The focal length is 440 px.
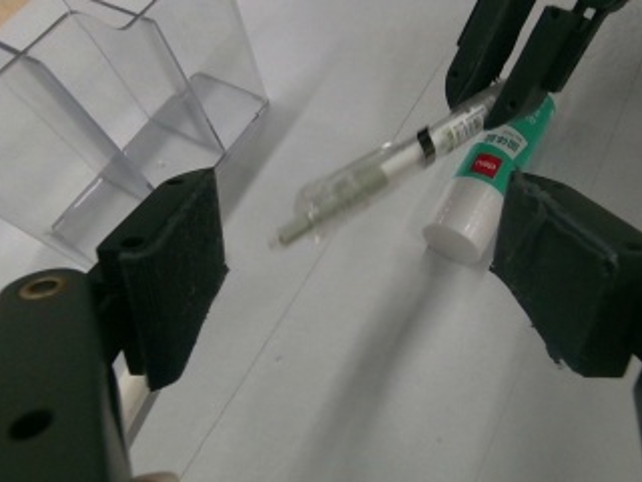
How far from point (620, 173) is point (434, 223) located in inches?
3.77

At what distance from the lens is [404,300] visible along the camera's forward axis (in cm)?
18.1

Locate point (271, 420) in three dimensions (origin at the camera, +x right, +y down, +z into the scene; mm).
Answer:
(-19, 69, 168)

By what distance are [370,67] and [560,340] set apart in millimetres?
196

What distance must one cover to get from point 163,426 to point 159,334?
0.112 meters

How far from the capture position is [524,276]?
0.324ft

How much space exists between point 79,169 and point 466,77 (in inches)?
5.51

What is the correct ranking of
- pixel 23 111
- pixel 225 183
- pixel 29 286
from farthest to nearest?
pixel 225 183 > pixel 23 111 > pixel 29 286

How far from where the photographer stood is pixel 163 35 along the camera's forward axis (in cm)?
16.3

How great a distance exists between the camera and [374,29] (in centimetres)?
25.6

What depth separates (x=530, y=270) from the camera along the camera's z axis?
9.6cm

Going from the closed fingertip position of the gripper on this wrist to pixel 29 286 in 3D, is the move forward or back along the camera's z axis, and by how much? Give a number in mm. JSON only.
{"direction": "back", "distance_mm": 32}

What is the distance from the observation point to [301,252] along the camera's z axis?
198mm

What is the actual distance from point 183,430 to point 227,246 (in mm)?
80

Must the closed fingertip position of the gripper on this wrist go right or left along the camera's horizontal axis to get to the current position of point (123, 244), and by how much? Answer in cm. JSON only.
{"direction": "left", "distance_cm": 4.3}

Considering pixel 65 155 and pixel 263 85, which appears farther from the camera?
pixel 263 85

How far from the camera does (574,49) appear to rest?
0.430 feet

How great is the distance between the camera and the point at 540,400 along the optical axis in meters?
0.156

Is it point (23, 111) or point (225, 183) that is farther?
point (225, 183)

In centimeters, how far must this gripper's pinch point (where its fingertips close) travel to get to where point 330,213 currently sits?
2.0

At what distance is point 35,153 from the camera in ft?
0.466

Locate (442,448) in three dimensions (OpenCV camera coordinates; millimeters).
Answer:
(44, 74, 154)

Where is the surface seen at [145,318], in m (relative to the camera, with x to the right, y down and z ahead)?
(-0.032, 0.014, 0.080)

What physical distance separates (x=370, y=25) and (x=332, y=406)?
21.4cm

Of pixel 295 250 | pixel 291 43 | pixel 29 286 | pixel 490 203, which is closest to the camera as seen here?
pixel 29 286

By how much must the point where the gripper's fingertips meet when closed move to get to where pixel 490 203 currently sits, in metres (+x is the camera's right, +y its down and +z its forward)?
(0.059, -0.010, 0.061)

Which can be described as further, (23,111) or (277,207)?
(277,207)
